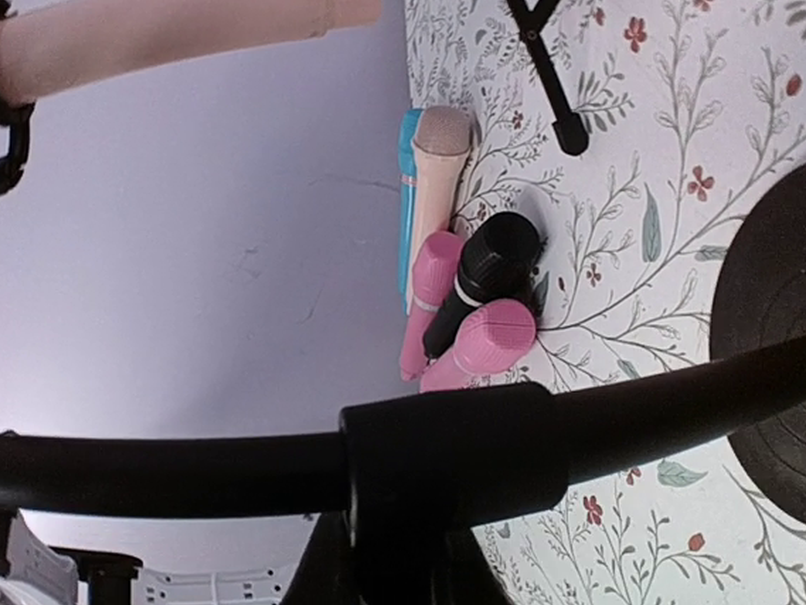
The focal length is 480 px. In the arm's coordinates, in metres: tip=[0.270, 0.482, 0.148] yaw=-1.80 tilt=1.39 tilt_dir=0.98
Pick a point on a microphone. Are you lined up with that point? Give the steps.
Microphone: at (495, 336)
Spot straight below the gripper: (778, 407)
Offset right in the image ≈ -0.174 m
Offset up in the image ≈ -0.009 m (measured parallel to the ground, though from here the point appears above the landing spot)
Image right, in the arm's axes = (cos(yaw), sin(yaw)) = (cos(-1.80), sin(-1.80)) = (-0.227, -0.974)
Image up, in the arm's axes = (-sin(yaw), cos(yaw)) = (0.974, -0.227)
Move = offset right * image right + offset up * image up = -0.174 * (-0.227, -0.974) + (-0.009) * (0.974, -0.227) = (0.031, 0.172) m
Goal = tip + move = (0.270, 0.482) + (0.031, 0.172) = (0.301, 0.654) m
Distance to move = sqrt(0.031^2 + 0.172^2) = 0.175 m
Lined up (within 0.02 m)? 0.175 >= 0.02, so no
